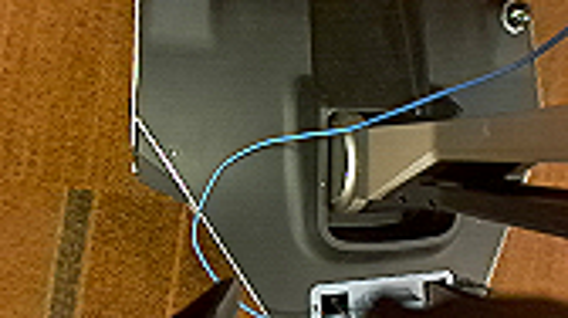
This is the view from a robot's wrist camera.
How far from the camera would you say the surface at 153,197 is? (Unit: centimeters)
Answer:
65.7
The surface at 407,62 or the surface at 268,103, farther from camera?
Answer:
surface at 407,62
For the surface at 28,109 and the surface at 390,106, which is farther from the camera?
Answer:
surface at 28,109
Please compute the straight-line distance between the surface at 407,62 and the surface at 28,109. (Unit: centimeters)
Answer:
71.1
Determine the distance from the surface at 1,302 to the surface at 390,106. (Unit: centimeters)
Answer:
81.2
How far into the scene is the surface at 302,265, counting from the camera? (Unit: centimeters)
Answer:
39.2
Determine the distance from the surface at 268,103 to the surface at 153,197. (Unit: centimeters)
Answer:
39.6
